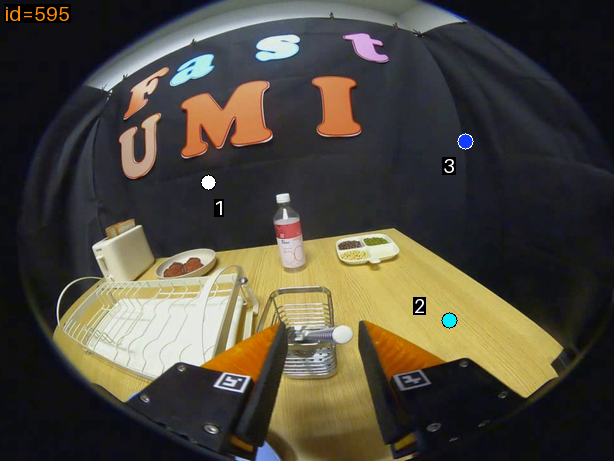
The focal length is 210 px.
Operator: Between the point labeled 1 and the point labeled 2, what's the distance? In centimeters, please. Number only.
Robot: 77.5
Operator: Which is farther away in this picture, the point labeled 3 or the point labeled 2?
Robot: point labeled 3
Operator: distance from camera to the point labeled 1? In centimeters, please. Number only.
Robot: 65.5
